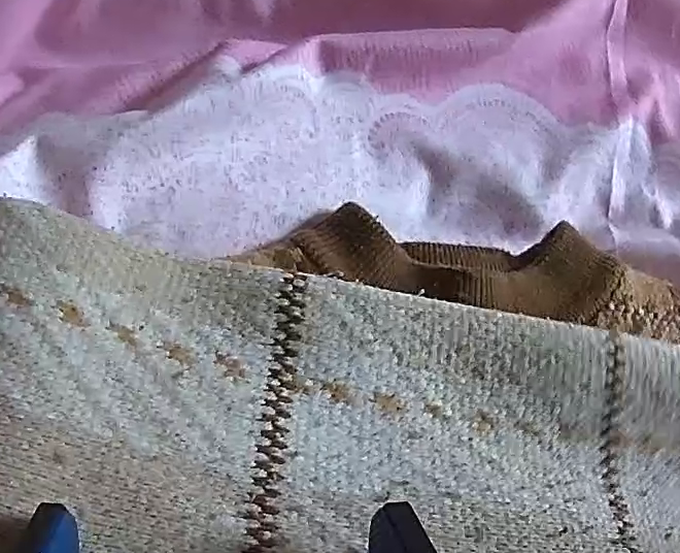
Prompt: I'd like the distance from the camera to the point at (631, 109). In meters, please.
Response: Depth: 0.300 meters.

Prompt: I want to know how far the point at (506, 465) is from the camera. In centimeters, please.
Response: About 15.2 centimeters from the camera.

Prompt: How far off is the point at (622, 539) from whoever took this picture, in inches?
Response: The point at (622, 539) sits about 5.7 inches away.

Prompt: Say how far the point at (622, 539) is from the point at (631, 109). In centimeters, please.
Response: 23.1 centimeters or so.

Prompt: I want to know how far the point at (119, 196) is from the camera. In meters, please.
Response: The point at (119, 196) sits about 0.230 meters away.

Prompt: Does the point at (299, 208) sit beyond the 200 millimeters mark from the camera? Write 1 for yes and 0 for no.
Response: 1

